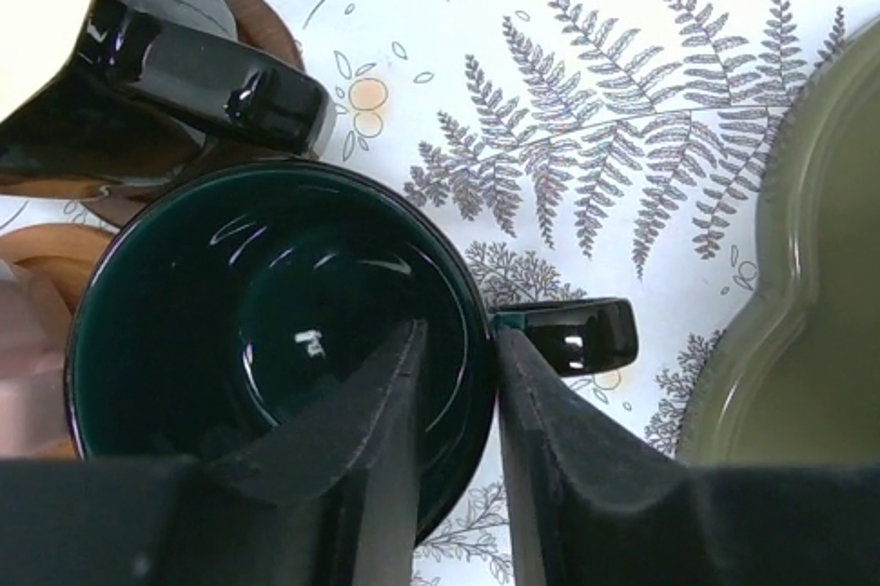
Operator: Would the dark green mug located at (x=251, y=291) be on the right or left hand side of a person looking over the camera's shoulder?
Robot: Left
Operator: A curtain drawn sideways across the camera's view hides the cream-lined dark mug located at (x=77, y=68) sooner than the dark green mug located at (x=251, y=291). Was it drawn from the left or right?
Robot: Left
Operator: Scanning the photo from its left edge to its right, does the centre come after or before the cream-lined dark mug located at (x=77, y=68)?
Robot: After
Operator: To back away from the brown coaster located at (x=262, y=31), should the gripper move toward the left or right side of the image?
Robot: Right
